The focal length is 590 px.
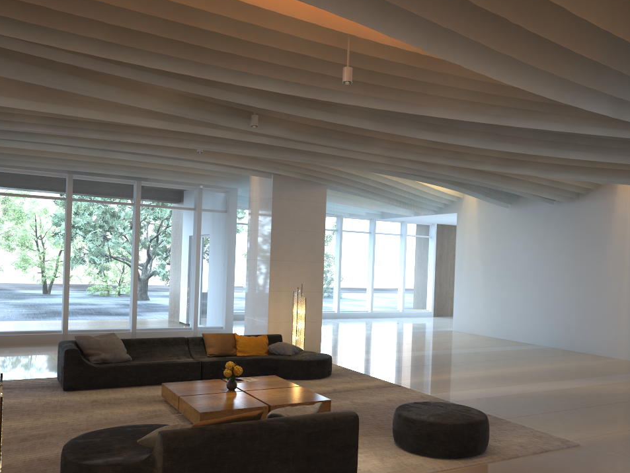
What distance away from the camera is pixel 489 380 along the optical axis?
957 cm

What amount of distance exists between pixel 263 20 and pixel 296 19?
33cm

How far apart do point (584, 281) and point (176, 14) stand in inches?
459

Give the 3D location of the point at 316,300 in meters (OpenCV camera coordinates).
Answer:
(0.04, 1.35, 12.28)

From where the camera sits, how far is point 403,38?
4.40 m

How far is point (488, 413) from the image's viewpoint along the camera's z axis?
7.38m

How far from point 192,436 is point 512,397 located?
5.63 meters

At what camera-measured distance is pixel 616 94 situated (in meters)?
5.75

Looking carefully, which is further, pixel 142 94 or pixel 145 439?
pixel 142 94

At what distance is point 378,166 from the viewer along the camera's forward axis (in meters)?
10.1

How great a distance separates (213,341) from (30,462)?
4325 mm

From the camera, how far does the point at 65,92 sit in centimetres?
697

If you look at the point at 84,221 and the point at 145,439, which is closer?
the point at 145,439

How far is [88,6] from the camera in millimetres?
4659

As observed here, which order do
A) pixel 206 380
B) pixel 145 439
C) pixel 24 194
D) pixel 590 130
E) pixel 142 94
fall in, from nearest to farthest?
pixel 145 439, pixel 142 94, pixel 590 130, pixel 206 380, pixel 24 194

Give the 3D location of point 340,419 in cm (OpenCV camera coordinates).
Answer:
(22, 152, 482)

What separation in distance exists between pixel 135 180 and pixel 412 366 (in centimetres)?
713

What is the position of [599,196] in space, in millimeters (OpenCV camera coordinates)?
(6488, -904, 13277)

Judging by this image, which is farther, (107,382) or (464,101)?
(107,382)

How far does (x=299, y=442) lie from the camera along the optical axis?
4.61 m

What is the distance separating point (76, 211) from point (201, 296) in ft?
10.8

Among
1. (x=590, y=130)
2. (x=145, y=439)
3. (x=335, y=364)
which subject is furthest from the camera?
(x=335, y=364)

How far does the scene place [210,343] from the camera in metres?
9.29
